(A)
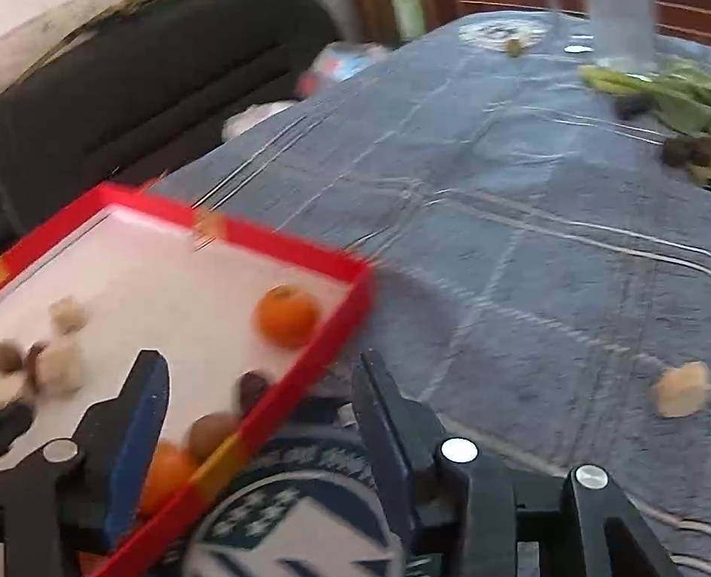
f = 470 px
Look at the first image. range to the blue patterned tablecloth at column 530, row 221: 27.5 centimetres
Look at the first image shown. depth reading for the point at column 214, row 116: 102.4 centimetres
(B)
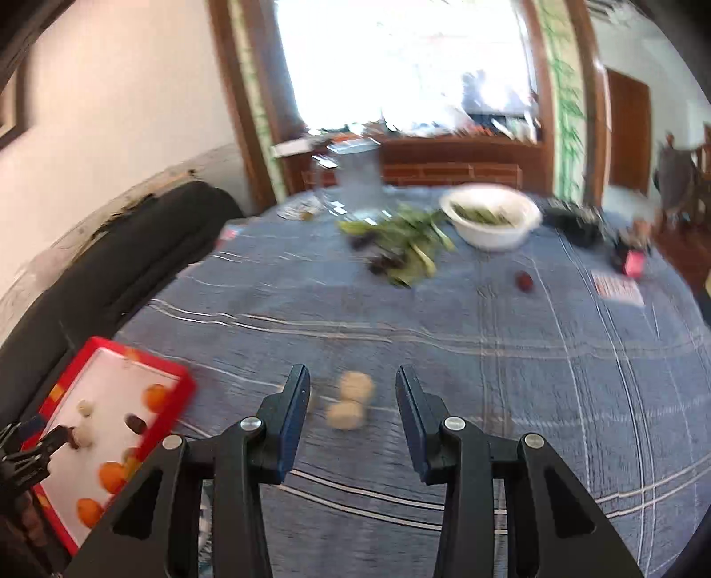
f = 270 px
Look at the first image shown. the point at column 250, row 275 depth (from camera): 27.8 centimetres
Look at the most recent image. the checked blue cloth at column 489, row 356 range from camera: 22.0 centimetres
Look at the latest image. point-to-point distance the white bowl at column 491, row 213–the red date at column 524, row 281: 13.0 centimetres
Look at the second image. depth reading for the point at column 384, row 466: 16.5 centimetres
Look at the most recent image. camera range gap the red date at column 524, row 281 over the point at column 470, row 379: 6.6 centimetres
